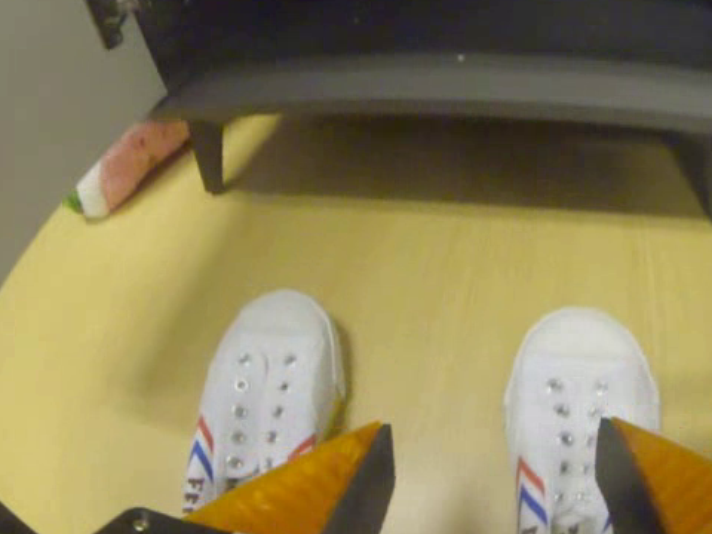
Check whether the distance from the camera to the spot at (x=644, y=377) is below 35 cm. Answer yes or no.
Yes
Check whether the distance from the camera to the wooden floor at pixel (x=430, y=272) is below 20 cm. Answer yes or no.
No
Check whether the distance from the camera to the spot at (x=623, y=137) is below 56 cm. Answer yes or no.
Yes
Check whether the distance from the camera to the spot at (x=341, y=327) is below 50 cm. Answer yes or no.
Yes
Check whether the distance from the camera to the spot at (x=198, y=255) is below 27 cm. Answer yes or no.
No
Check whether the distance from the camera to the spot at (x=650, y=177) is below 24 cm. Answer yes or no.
No
